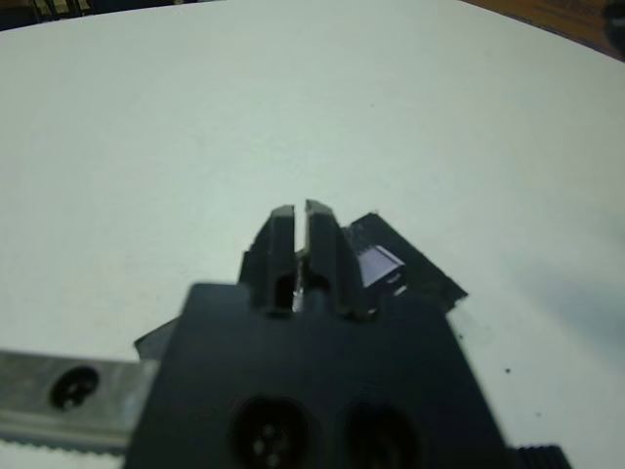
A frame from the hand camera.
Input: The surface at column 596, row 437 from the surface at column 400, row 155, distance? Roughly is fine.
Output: Around 18 cm, point to point.
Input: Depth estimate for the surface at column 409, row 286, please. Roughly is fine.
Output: Roughly 12 cm.
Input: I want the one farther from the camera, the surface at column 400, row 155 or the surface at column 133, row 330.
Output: Looks like the surface at column 400, row 155.
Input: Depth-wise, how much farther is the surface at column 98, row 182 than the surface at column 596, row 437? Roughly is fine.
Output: Looks like 9 cm.
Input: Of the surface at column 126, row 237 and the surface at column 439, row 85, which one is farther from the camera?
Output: Farther: the surface at column 439, row 85
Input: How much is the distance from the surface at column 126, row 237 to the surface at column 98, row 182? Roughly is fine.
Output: It comes to 6 cm.
